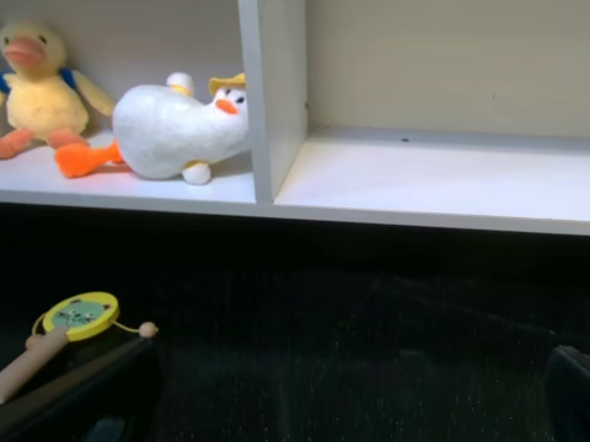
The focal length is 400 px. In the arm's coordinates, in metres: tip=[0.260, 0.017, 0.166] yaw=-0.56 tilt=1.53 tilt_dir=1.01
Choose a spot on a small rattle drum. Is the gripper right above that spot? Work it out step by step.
Small rattle drum: pixel (80, 318)
Going straight down, the gripper lands: below the image
Gap right in the image: about -0.209 m
Gap up in the image: about 0.151 m
Image right, in the arm's axes = (cos(yaw), sin(yaw)) = (cos(-0.56), sin(-0.56)) = (0.847, -0.531)
Image up, in the arm's axes = (-sin(yaw), cos(yaw)) = (0.531, 0.847)
Move = gap right * image right + gap up * image up = -0.209 * (0.847, -0.531) + 0.151 * (0.531, 0.847) = (-0.097, 0.239) m
Target = tip + move = (0.260, 0.017) + (-0.097, 0.239) = (0.163, 0.256) m
Length of the move = sqrt((-0.097)^2 + 0.239^2) = 0.258 m
Lined up (within 0.02 m)? 0.258 >= 0.02, so no
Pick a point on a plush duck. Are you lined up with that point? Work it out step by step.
Plush duck: pixel (178, 134)
Going straight down, the gripper lands: below the image
Gap right in the image: about -0.140 m
Gap up in the image: about 0.232 m
Image right, in the arm's axes = (cos(yaw), sin(yaw)) = (cos(-0.56), sin(-0.56)) = (0.847, -0.531)
Image up, in the arm's axes = (-sin(yaw), cos(yaw)) = (0.531, 0.847)
Move = gap right * image right + gap up * image up = -0.140 * (0.847, -0.531) + 0.232 * (0.531, 0.847) = (0.005, 0.271) m
Target = tip + move = (0.260, 0.017) + (0.005, 0.271) = (0.265, 0.288) m
Length of the move = sqrt(0.005^2 + 0.271^2) = 0.271 m
Lined up (within 0.02 m)? 0.271 >= 0.02, so no
